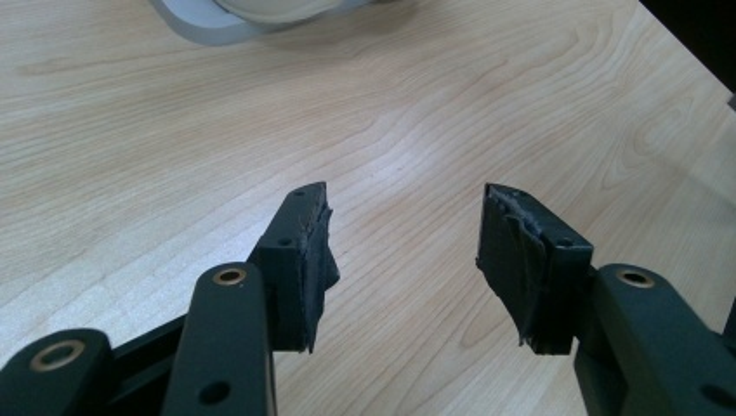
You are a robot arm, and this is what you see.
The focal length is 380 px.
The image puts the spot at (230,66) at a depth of 8.3 inches.
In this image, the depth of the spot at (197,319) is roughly 2.4 inches.
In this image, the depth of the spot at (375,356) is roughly 6.7 inches.
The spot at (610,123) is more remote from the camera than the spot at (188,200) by 6.4 inches.
